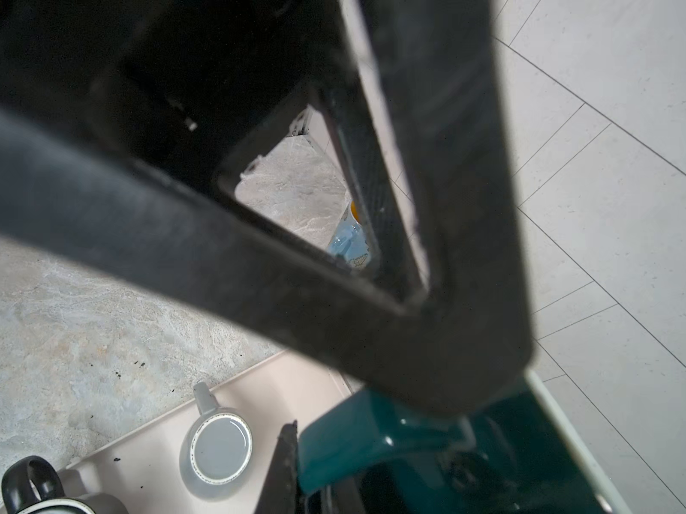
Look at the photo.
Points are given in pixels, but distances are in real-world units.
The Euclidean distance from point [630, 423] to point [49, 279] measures 83.5 centimeters.
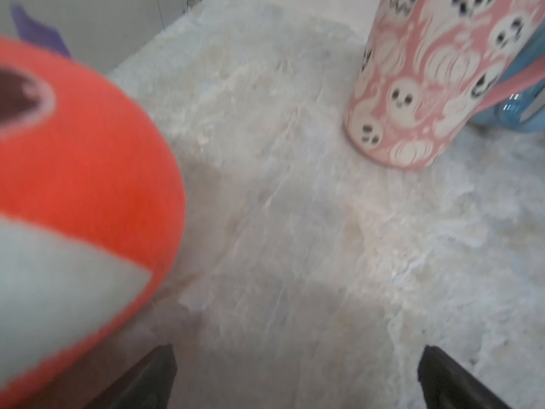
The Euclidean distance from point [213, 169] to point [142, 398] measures 13.2 centimeters.
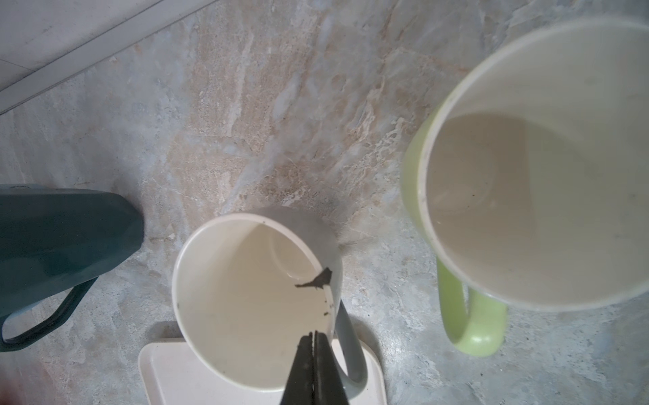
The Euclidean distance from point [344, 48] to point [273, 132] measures 8.0 centimeters.
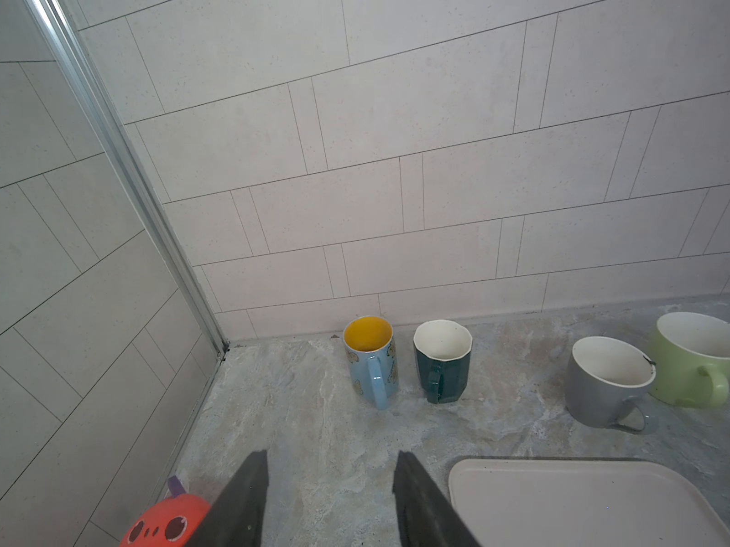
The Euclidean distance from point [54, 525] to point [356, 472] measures 39.7 centimeters.
